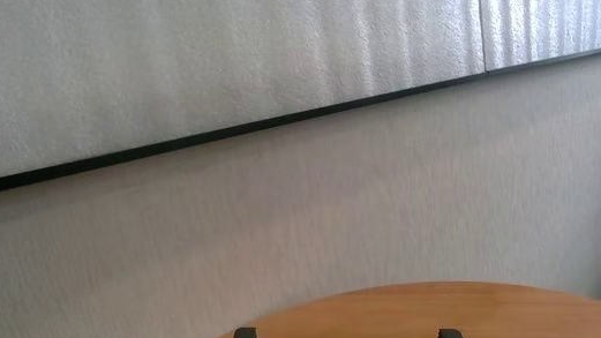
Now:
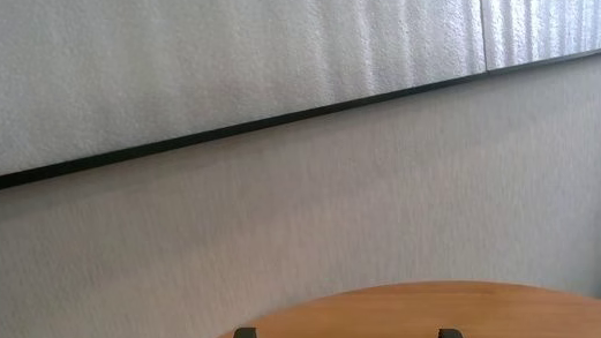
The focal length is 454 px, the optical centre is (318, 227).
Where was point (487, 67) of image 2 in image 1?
[486, 67]
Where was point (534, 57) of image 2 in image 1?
[533, 57]
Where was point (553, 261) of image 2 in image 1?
[552, 261]
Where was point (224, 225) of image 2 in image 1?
[223, 226]
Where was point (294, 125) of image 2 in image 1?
[293, 126]
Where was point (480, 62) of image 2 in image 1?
[479, 63]
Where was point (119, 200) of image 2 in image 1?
[118, 201]
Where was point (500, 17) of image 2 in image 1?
[498, 18]
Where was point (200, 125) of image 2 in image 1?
[199, 126]
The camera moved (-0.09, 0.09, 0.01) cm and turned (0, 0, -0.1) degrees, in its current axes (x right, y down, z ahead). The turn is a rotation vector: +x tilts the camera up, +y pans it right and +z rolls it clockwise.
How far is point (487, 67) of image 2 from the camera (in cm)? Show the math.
Same point in image 1: (486, 67)
Lens distortion: small
Without the rotation = (486, 67) rotated by (0, 0, 0.1) degrees = (486, 67)
Disparity in x = 486 - 487 = -1 px, too small to triangulate
Estimated depth ~ 84.1 cm
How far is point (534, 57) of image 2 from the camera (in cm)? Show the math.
Same point in image 1: (533, 57)
Lens distortion: small
Without the rotation = (533, 57) rotated by (0, 0, 0.1) degrees = (533, 57)
Disparity in x = 533 - 534 = -1 px, too small to triangulate
Estimated depth ~ 94.5 cm
